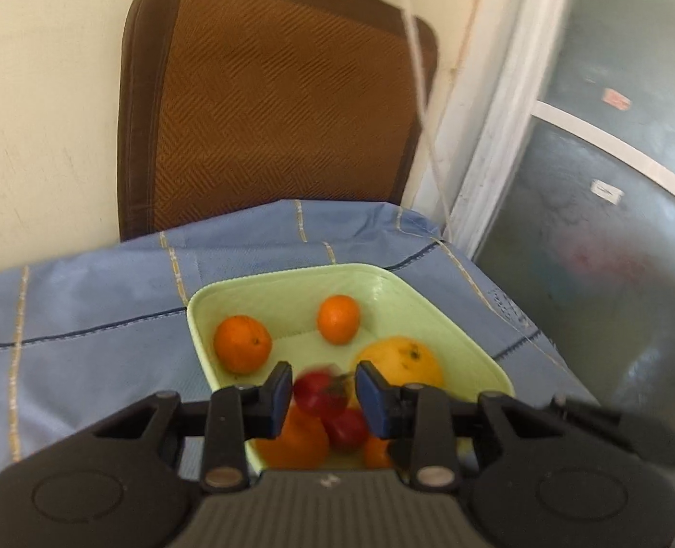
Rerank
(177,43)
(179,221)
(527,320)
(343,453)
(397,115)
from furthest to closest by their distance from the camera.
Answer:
(397,115)
(527,320)
(179,221)
(177,43)
(343,453)

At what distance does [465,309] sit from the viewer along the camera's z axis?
37.7 centimetres

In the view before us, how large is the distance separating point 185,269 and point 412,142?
1.136 ft

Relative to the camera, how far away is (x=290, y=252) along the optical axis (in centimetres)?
35.5

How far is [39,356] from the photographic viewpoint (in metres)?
0.189

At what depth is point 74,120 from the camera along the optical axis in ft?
0.746

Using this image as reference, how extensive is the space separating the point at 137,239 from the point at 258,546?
337 mm

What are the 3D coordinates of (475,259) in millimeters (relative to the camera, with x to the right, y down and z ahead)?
(211, -23, 519)

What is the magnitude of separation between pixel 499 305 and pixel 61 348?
44.3cm

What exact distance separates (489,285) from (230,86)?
1.178ft

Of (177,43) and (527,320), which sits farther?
(527,320)

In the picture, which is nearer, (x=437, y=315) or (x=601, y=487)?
(x=601, y=487)

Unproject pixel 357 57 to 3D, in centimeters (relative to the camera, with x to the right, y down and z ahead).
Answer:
(2.3, -23.3, 33.4)

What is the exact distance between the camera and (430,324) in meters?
0.266

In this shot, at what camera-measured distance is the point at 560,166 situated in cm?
38.2

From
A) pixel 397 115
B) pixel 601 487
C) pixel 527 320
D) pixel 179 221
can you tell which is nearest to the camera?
pixel 601 487

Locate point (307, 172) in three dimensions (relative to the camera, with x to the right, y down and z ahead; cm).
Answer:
(-3.4, -11.6, 39.6)

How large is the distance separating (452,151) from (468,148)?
0.026 meters

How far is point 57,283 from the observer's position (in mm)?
252

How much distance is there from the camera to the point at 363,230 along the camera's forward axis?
1.508ft

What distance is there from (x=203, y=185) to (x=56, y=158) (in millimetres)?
153

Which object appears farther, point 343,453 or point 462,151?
point 462,151

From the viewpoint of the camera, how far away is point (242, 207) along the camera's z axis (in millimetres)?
379
